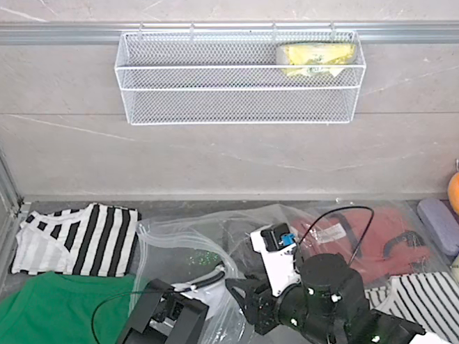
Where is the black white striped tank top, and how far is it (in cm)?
(95, 238), 114.3 cm
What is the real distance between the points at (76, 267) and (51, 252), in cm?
7.9
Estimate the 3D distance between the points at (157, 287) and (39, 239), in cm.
53.7
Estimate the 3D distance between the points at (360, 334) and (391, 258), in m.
0.503
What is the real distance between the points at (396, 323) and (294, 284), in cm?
15.3
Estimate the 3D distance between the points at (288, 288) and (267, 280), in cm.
3.1
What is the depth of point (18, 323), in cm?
99.6
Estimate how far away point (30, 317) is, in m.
0.999
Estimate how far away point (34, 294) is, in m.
1.026
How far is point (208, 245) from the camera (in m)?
0.786
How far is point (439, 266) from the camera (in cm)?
108.6
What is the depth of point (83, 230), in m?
1.157
